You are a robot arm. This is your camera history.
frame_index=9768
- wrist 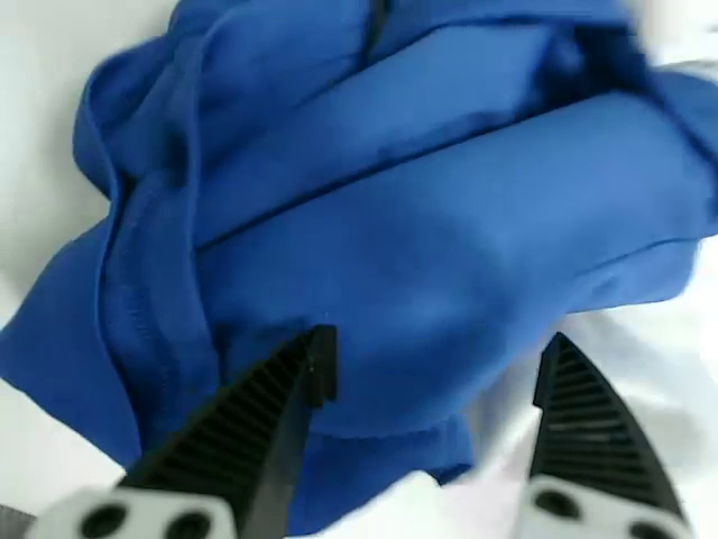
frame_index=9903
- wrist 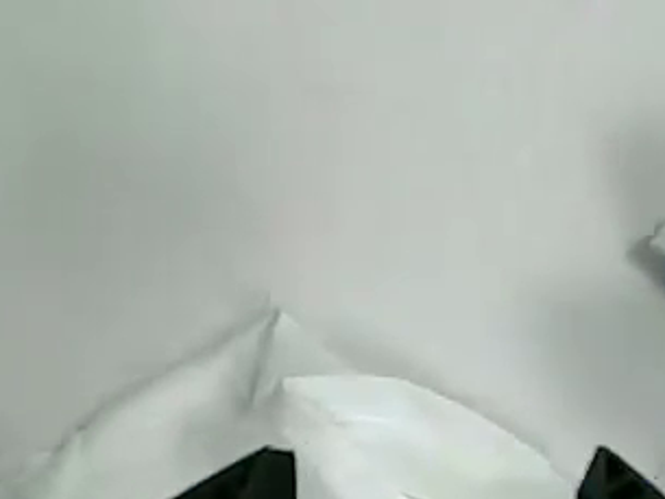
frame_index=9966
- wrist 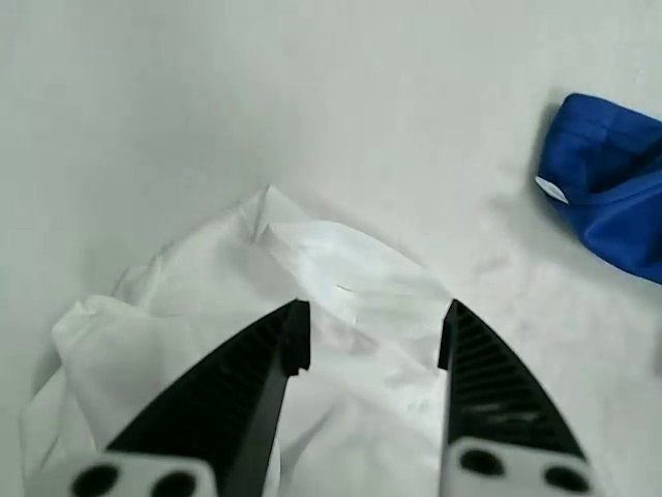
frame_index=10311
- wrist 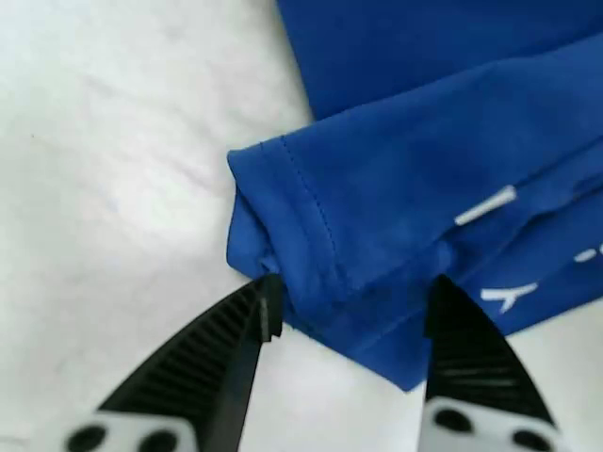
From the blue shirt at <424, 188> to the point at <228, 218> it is 0.072 m.
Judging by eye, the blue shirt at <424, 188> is 0.144 m from the camera.
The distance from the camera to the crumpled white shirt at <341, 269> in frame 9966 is 0.244 m.
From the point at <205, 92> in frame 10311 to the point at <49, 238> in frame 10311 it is 0.089 m.
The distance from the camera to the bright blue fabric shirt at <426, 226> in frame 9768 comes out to 0.123 m.
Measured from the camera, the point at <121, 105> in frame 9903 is 0.332 m away.
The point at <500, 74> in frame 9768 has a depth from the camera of 0.127 m.
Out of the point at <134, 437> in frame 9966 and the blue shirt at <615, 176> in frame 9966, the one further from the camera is the blue shirt at <615, 176> in frame 9966.
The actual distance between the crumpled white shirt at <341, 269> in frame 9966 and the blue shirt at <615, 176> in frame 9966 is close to 0.137 m.
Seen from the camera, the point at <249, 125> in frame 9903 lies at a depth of 0.320 m.
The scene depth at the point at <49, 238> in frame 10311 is 0.173 m.
